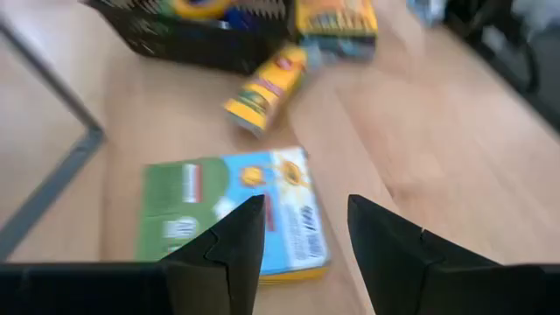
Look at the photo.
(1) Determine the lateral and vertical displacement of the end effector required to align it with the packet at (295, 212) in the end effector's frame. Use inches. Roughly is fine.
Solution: Depth aside, aligning with the packet at (295, 212) needs a move of 0 inches left and 1 inch down.
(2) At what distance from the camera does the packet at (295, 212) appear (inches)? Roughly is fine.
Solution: Judging by eye, the packet at (295, 212) is 6 inches from the camera.
